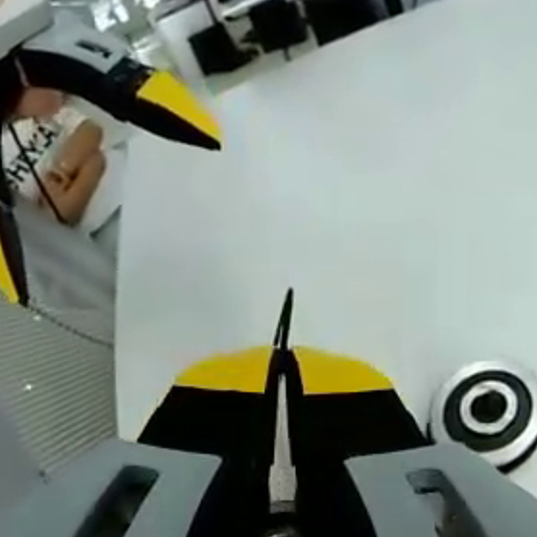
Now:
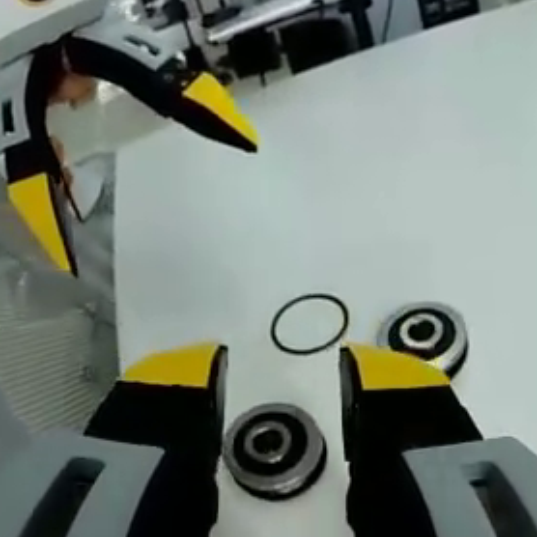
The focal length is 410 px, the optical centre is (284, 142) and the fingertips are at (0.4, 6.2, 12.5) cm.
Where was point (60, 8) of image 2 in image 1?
[4, 22]
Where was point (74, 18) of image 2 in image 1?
[20, 30]
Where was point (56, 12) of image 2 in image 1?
[1, 26]
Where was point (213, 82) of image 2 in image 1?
[173, 76]
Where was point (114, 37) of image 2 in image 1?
[66, 44]
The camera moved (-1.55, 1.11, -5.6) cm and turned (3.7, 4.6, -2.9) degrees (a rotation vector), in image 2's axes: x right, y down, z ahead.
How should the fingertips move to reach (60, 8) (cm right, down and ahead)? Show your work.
Same point in image 1: (4, 22)
Lens distortion: too large to triangulate
Depth ≈ 19.3 cm
Right of the camera ≈ -12.3 cm
Down from the camera ≈ -7.4 cm
Offset = (right, down, depth) - fingertips = (-12.3, -7.4, 19.3) - (0.4, 6.2, 12.5) = (-12.7, -13.6, 6.8) cm
Between the fingers? no
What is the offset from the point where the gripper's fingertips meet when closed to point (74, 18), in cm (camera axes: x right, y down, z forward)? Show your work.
Same point in image 1: (20, 30)
Lens distortion: too large to triangulate
Depth ≈ 20.5 cm
Right of the camera ≈ -12.0 cm
Down from the camera ≈ -7.1 cm
Offset = (right, down, depth) - fingertips = (-12.0, -7.1, 20.5) - (0.4, 6.2, 12.5) = (-12.4, -13.3, 8.0) cm
Between the fingers? no
